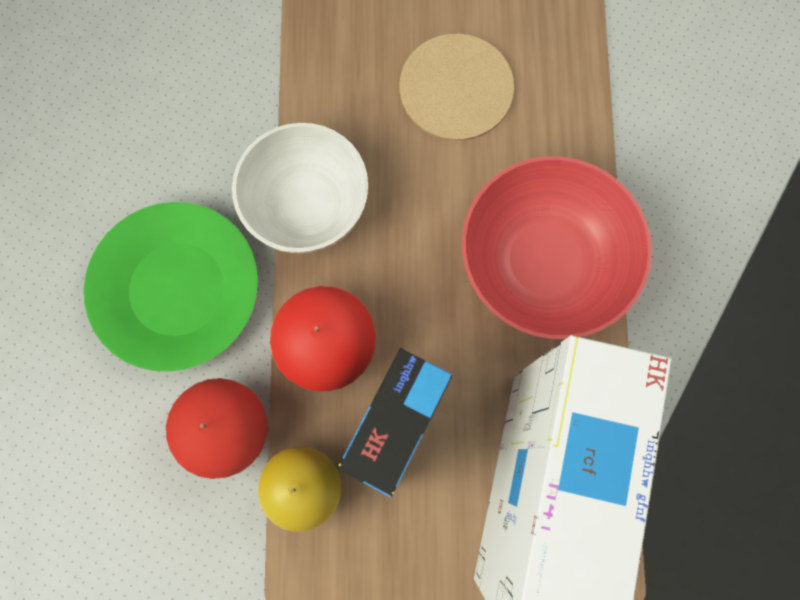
which nearer the box at [395, 422] or the bowl at [556, 247]	The box.
viewer distance to the coaster at [456, 87]	66 centimeters.
nearest pick (the spot at [183, 265], the spot at [305, 470])	The spot at [305, 470].
the spot at [262, 207] depth value	63 centimeters.
lens-to-spot at [588, 327] distance	58 centimeters.
camera range to the spot at [90, 582]	58 centimeters.
range the coaster at [456, 87] to the box at [395, 422]	34 centimeters.
